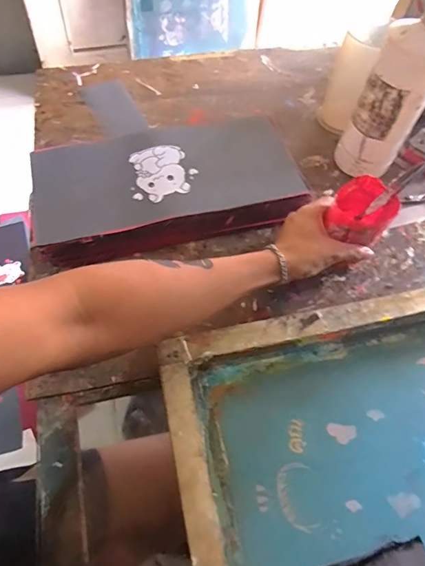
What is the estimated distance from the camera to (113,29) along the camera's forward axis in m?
1.376

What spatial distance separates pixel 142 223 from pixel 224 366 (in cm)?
19.8

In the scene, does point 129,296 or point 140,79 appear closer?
point 129,296

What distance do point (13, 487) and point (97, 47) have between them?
1.465m

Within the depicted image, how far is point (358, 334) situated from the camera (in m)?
0.504

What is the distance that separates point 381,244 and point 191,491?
0.400 m

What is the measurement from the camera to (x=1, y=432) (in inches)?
42.08

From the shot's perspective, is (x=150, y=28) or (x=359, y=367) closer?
(x=359, y=367)

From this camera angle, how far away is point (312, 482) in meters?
0.424

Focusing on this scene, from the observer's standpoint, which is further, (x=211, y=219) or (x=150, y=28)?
(x=150, y=28)

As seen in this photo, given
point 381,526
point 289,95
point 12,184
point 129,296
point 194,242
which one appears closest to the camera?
point 129,296

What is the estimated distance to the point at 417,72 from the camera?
477 millimetres

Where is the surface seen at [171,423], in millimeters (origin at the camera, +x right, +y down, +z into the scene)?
(-40, 134, 401)

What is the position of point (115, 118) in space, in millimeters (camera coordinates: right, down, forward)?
(-163, -277, 659)

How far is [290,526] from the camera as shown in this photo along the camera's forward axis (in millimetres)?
405

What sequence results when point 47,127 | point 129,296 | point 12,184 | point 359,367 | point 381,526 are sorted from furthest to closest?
1. point 12,184
2. point 47,127
3. point 359,367
4. point 381,526
5. point 129,296

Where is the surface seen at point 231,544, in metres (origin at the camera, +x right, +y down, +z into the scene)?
(0.017, 0.236, 0.390)

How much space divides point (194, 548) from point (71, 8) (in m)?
1.513

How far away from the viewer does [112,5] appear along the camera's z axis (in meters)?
1.296

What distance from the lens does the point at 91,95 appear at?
0.683 meters

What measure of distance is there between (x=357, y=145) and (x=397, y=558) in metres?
0.485

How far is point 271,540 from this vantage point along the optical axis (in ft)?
1.307

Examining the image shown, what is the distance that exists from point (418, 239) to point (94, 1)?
1294 mm
